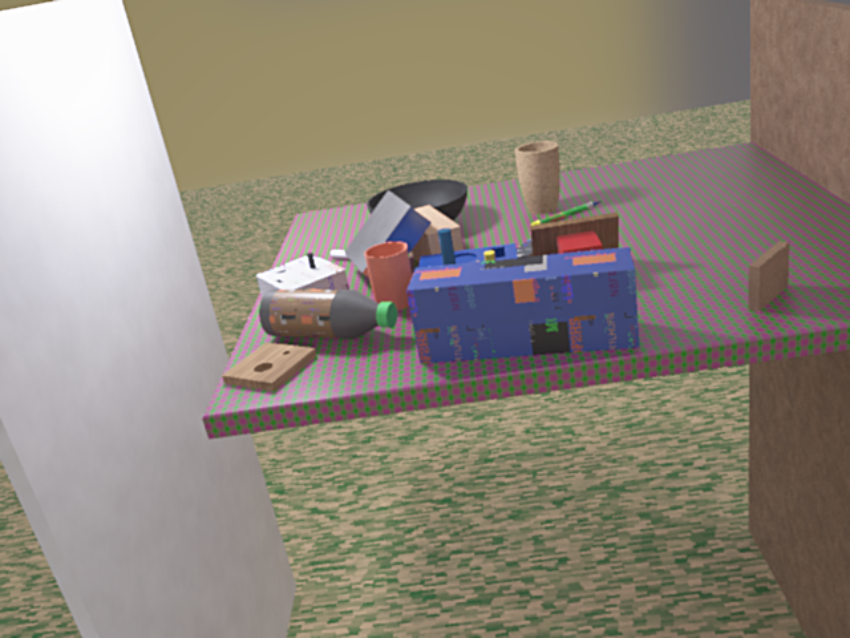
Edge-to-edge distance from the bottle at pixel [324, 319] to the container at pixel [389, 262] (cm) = 4.0 centimetres
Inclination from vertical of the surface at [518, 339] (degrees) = 0 degrees
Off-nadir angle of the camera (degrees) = 65 degrees
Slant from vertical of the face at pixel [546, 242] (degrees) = 17 degrees
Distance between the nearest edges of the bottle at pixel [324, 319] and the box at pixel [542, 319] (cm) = 4.1 centimetres
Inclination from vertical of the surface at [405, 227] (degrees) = 1 degree
